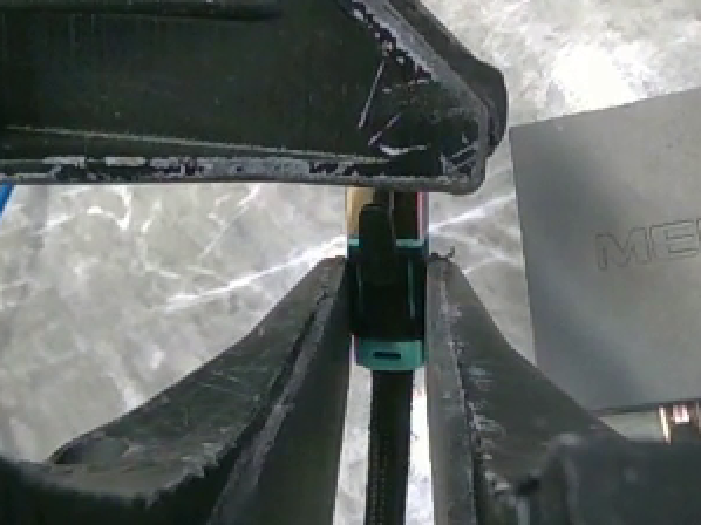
Depth estimate for the point at (x=301, y=516), please. Use m. Digits only.
0.095
How far away from the viewer does the plug at pixel (x=383, y=322) sit? Use m. Digits only.
0.145
Estimate depth: the point at (x=334, y=101). Use m. Digits only.
0.128
Along the viewing direction, how far away is the point at (x=343, y=502)? Use m. Digits only.
0.346
